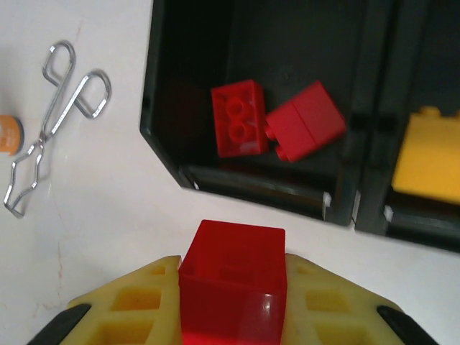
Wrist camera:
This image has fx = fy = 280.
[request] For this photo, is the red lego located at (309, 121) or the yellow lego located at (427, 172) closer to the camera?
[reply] The yellow lego
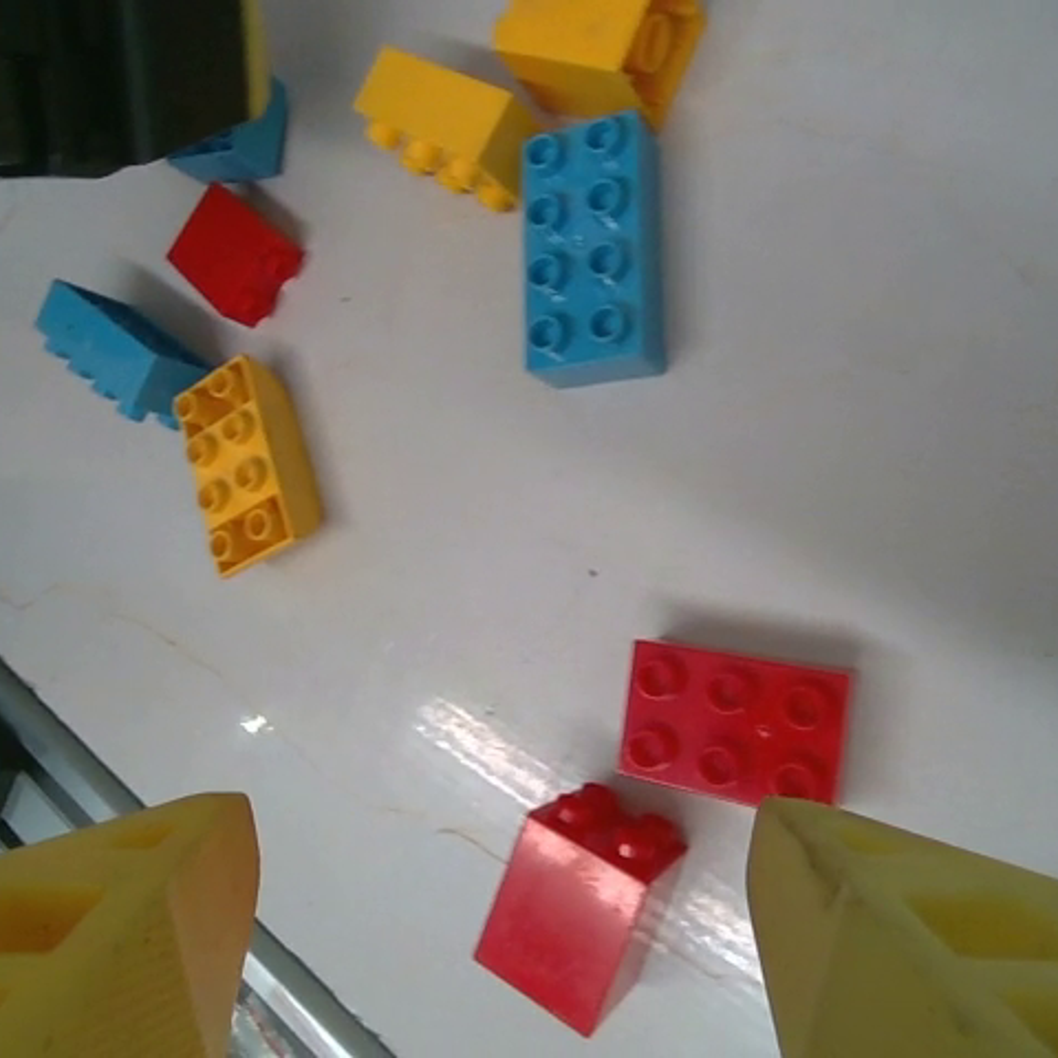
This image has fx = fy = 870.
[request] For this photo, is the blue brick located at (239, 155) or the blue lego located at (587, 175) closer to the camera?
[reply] The blue lego
